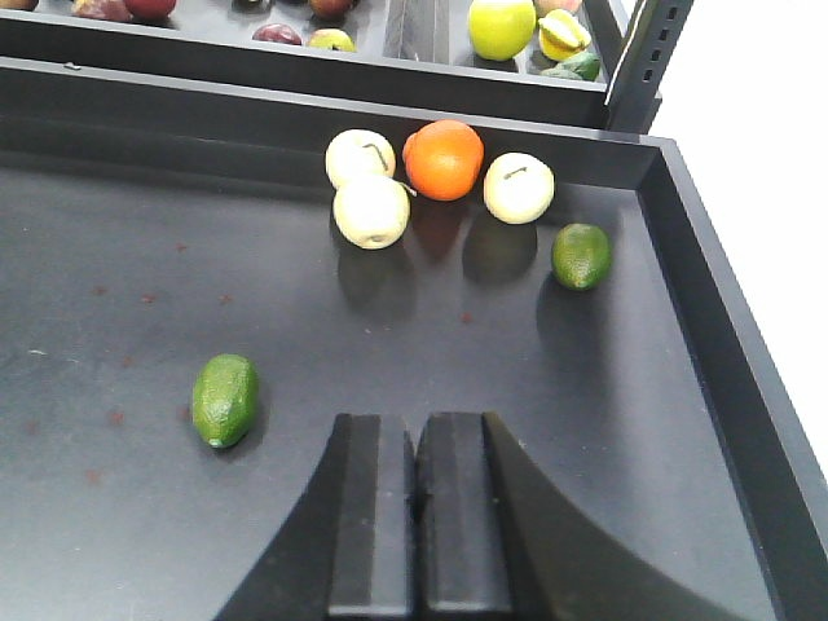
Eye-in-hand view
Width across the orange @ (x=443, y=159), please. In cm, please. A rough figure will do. About 9cm, judging by the image.
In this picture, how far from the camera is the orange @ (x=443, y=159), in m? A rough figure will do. About 0.72m.
